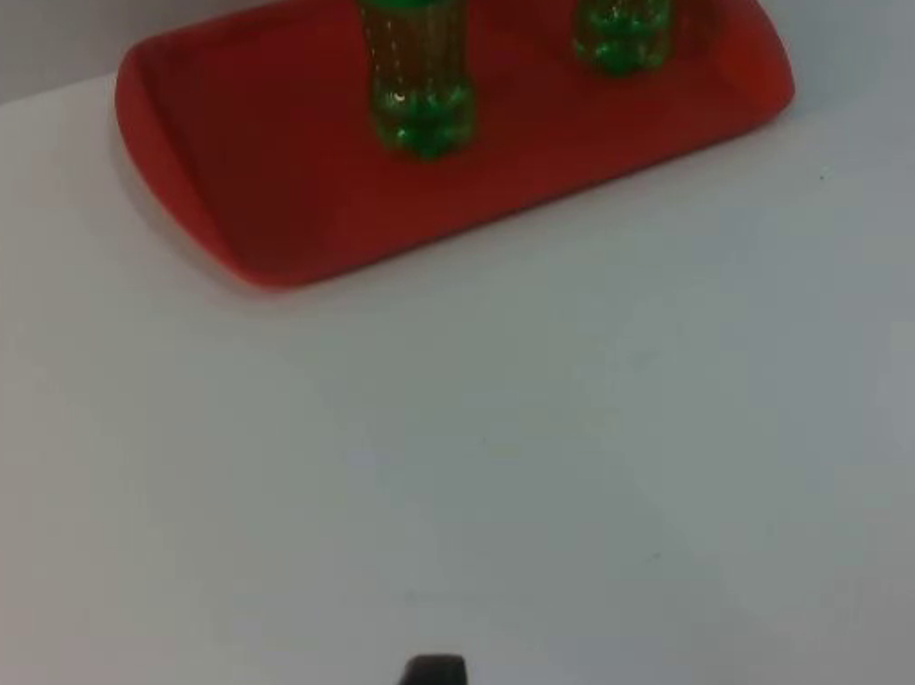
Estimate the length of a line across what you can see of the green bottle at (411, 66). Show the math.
Actual span ≈ 5.1 cm
Edge pixels: (371, 70), (464, 61)
Span in the image = sqrt((464 - 371)^2 + (70 - 61)^2) = 93 px
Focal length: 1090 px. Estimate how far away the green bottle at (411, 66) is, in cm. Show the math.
Depth = focal length * actual span / span in the image = 1090 * 5.1 / 93 = 59.8 cm
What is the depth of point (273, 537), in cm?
47.6
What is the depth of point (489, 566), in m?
0.463
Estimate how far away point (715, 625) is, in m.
0.442
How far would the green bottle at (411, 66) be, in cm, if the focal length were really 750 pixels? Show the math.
Depth = focal length * actual span / span in the image = 750 * 5.1 / 93 = 41.1 cm
